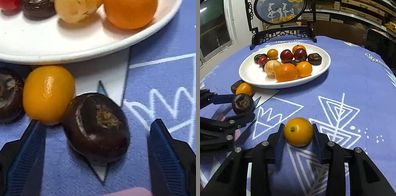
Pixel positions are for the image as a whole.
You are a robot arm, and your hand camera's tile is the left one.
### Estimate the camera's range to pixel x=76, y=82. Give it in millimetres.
about 151 mm

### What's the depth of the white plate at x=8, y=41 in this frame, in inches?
about 6.3 in

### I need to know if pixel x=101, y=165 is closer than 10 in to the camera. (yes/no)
yes

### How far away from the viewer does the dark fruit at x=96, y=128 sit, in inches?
about 4.2 in

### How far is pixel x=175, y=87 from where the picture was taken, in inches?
about 5.8 in

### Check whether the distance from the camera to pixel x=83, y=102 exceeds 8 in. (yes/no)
no

